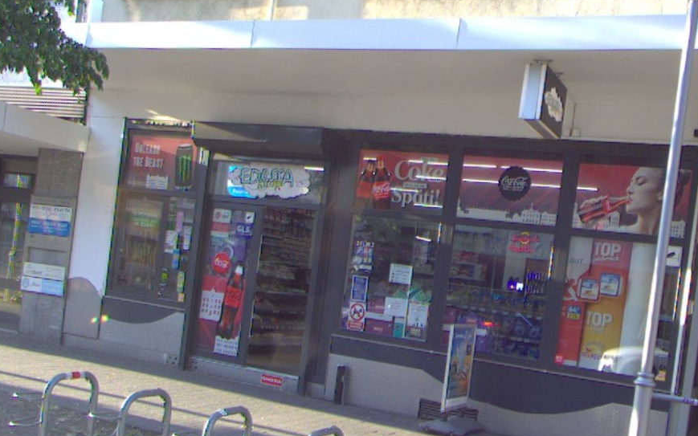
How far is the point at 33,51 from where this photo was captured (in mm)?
7141

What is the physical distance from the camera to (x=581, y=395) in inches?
323

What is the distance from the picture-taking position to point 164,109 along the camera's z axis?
11669 millimetres

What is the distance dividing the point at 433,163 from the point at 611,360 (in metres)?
3.04

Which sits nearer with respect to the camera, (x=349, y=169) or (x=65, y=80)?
(x=65, y=80)

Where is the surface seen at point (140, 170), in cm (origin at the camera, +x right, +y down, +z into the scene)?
(-288, -61, 1175)

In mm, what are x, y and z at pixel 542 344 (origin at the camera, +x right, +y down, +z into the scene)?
(2137, 1326, 8478)

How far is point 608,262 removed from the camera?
835 centimetres

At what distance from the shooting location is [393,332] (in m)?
9.49

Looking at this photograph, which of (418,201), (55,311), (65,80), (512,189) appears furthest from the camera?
(55,311)

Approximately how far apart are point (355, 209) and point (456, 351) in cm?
233

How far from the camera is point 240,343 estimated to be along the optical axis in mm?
10547

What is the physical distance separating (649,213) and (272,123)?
16.4 ft

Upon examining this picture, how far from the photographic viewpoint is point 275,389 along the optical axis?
400 inches

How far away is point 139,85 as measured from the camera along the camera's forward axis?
11483 millimetres

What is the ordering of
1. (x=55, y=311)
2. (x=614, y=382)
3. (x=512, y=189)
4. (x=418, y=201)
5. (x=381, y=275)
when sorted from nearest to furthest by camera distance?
(x=614, y=382)
(x=512, y=189)
(x=418, y=201)
(x=381, y=275)
(x=55, y=311)

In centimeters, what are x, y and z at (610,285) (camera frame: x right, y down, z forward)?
(282, 69, 828)

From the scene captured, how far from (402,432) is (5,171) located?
34.6 ft

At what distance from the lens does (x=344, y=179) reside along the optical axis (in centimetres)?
1004

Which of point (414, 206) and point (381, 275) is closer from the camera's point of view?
point (414, 206)

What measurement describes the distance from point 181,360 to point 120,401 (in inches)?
99.3

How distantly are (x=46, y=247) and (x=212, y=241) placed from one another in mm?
2906

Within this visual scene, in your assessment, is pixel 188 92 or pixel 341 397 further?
pixel 188 92
